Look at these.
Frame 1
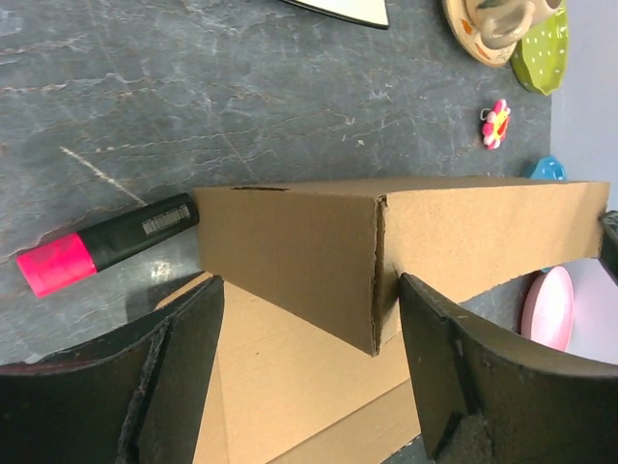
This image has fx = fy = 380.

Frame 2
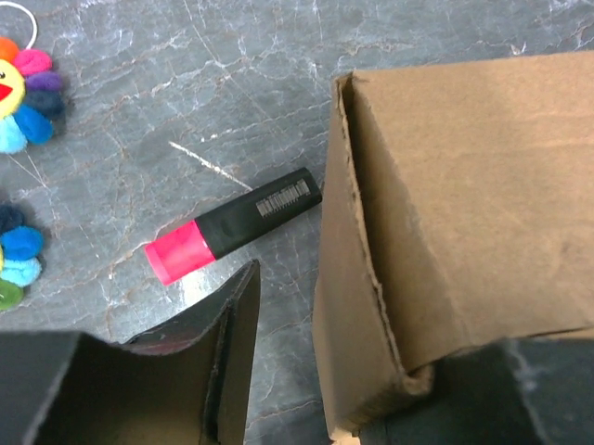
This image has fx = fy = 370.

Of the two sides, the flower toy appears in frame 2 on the left.
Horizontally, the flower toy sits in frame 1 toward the right.
